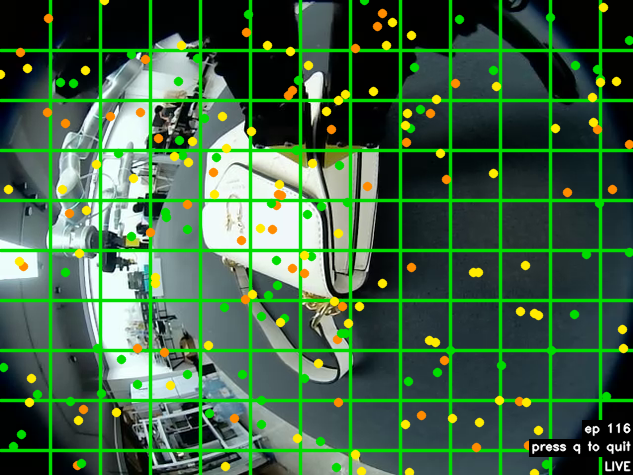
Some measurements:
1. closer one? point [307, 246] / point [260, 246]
Point [307, 246] is closer to the camera.
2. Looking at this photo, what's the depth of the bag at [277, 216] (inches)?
It's 5.3 inches away.
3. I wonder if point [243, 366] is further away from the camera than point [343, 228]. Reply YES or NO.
YES.
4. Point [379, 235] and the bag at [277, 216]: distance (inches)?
I'd say 2.7 inches.
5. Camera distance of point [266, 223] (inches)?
That's 5.7 inches.
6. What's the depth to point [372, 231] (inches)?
Approximately 5.3 inches.
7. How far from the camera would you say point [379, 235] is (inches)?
Roughly 5.4 inches from the viewpoint.
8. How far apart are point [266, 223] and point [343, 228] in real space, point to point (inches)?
About 2.1 inches.
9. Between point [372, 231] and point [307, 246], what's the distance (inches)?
I get 1.8 inches.
